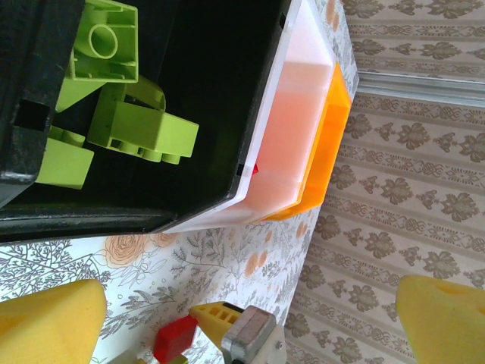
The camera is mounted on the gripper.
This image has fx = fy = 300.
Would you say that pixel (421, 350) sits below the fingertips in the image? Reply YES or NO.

YES

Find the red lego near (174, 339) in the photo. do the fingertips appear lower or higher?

higher

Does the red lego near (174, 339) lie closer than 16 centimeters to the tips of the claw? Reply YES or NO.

NO

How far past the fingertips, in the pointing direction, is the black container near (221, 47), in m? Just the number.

0.136

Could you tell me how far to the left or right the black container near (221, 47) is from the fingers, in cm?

left by 1.7

